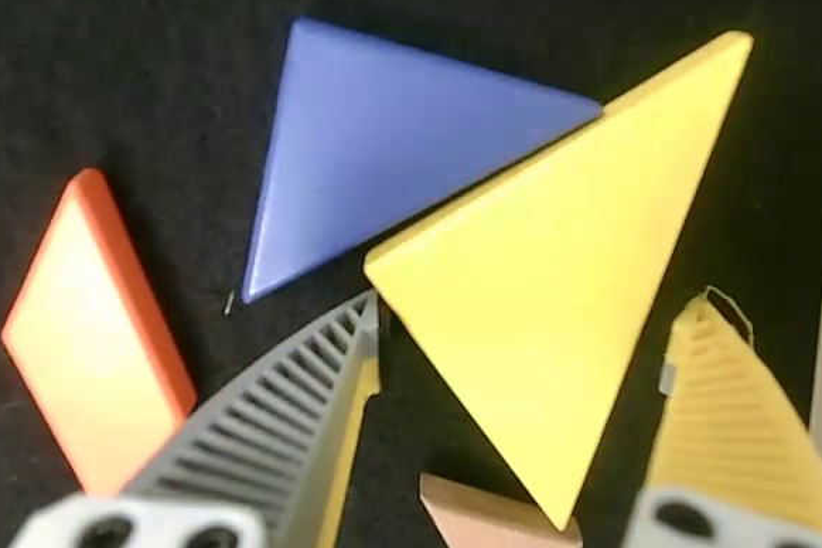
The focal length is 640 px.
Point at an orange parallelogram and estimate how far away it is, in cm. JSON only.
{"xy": [82, 333], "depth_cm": 11.5}
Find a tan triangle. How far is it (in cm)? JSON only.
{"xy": [493, 535], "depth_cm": 13.0}
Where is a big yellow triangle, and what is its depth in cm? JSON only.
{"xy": [592, 235], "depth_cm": 11.0}
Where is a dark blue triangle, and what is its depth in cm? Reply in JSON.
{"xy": [367, 140], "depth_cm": 10.2}
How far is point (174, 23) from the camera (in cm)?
10.6
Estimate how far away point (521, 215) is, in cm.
10.8
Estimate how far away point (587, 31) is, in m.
0.106
